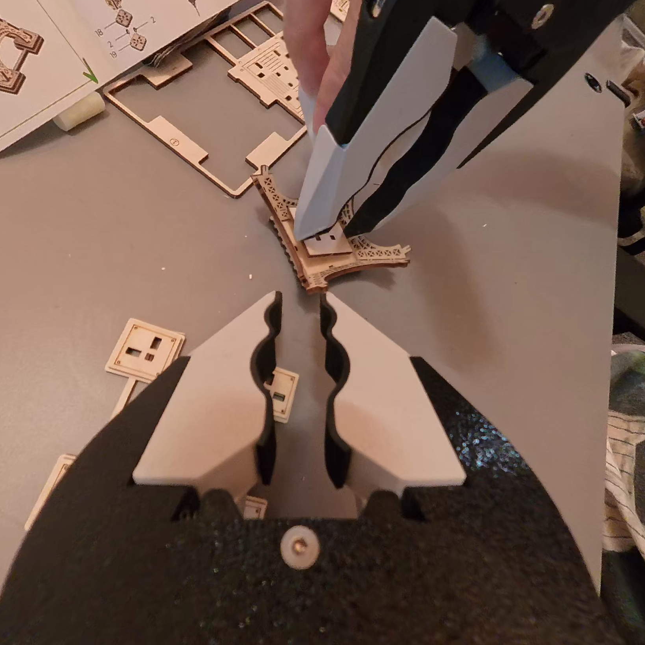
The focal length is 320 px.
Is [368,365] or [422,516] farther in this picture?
[368,365]

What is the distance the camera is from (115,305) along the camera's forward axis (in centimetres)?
13.9

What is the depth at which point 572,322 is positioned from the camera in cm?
27.7

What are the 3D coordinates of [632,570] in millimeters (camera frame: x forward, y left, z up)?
(217, -201, -162)

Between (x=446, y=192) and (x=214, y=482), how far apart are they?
272 mm

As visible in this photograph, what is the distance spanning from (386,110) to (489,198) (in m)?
0.217

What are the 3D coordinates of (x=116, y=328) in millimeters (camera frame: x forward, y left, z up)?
(136, 93, -3)

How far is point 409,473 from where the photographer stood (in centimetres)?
6.5

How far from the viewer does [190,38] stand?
0.194 metres

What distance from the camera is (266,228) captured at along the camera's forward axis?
0.186 metres

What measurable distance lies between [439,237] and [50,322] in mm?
241

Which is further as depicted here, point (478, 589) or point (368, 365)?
point (368, 365)

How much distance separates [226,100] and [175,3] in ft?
0.160

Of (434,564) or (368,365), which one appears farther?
(368,365)

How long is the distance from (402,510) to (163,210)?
0.170 metres

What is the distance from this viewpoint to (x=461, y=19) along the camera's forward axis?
0.094m

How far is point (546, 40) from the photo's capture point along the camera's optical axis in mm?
110

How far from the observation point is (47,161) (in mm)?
146

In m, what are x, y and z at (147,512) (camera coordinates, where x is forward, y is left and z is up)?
(0.055, 0.032, -0.035)

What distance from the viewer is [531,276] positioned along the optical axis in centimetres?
27.5

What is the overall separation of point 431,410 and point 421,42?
10.2cm
